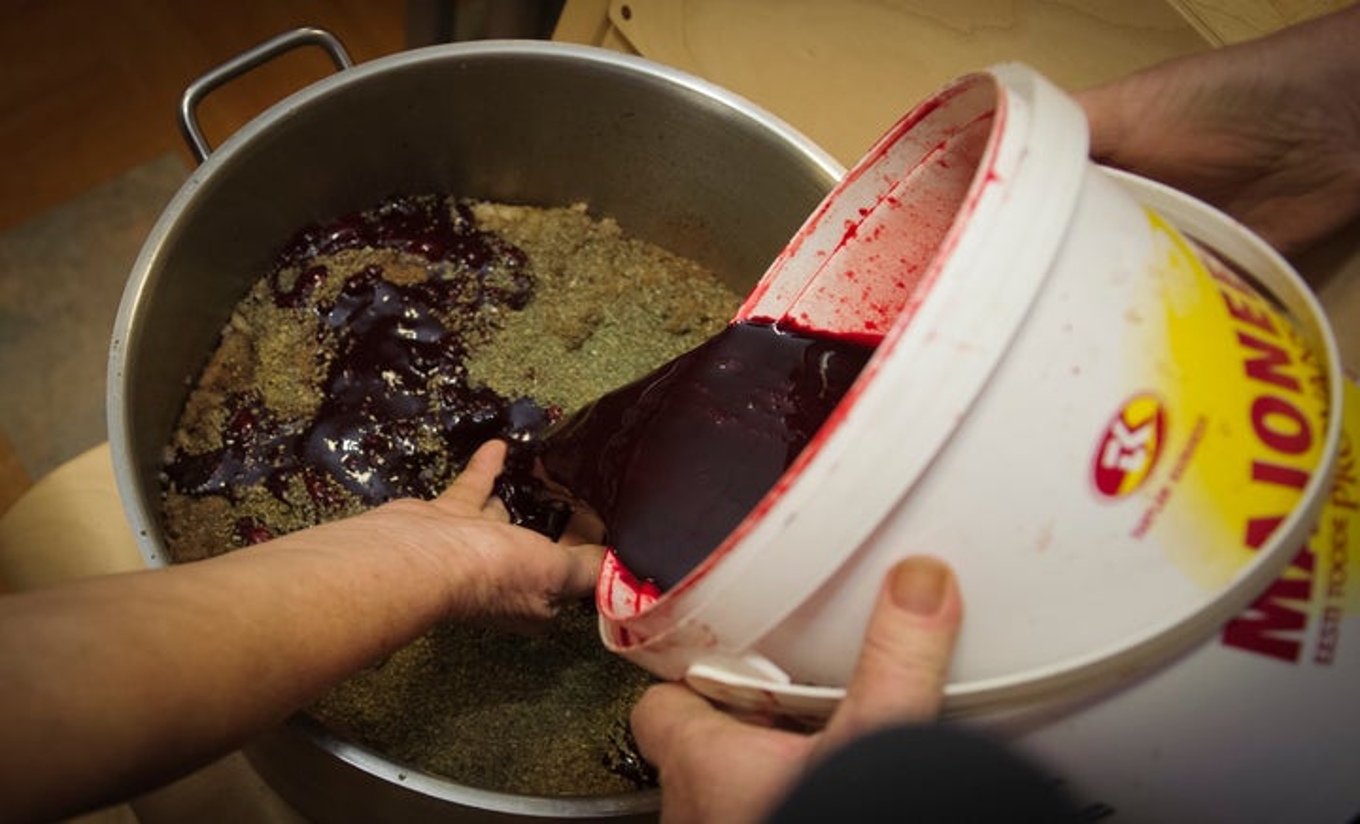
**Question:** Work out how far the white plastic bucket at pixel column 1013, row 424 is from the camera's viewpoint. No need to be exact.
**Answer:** 507 mm

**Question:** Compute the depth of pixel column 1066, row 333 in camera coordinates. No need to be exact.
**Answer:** 513 mm

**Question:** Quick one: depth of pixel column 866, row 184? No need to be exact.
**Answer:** 694 mm

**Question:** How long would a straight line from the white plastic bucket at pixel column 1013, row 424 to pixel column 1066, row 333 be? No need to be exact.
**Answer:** 40 mm

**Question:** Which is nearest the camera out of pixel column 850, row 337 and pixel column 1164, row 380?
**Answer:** Pixel column 1164, row 380

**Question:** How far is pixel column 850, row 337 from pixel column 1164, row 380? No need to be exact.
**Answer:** 232 mm

